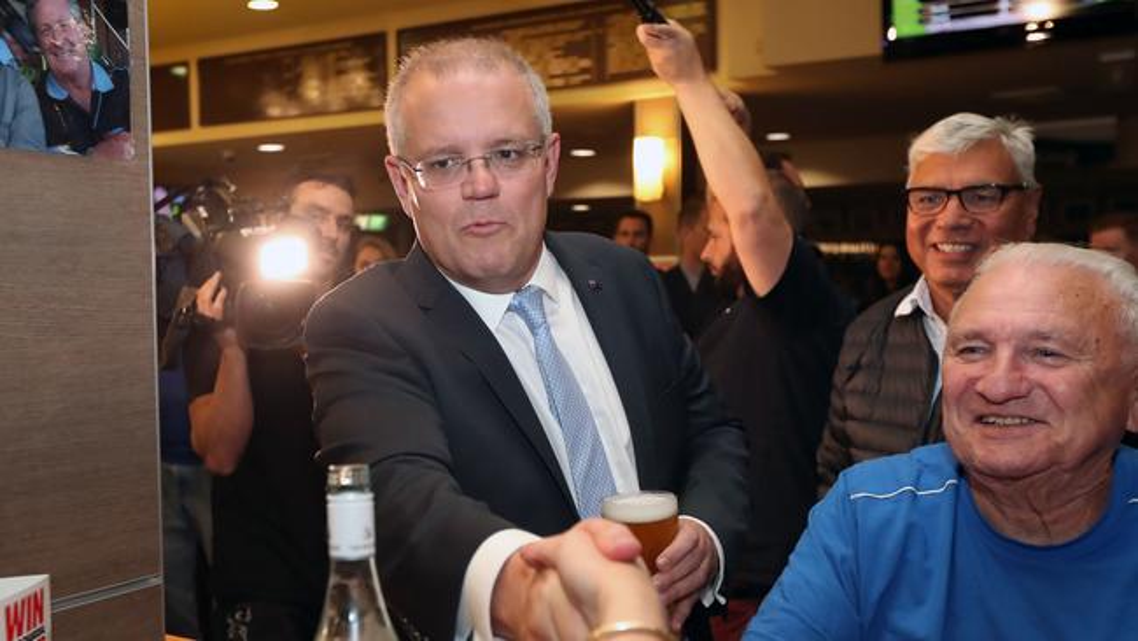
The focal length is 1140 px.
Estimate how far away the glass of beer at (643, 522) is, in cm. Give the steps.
Edge pixels: (651, 491), (651, 573)
Actual span ≈ 8.2 cm
Span in pixels = 573 - 491 = 82 px
Distance = focal length · actual span / span in pixels = 1140 · 8.2 / 82 = 114.0 cm
